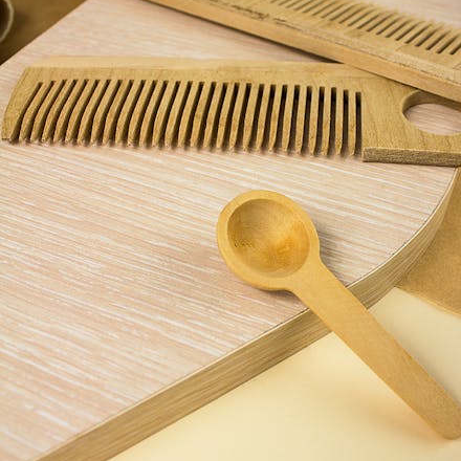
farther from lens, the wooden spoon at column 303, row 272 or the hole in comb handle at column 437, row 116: the hole in comb handle
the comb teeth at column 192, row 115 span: 11.4 cm
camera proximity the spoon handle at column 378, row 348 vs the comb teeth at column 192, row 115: the spoon handle
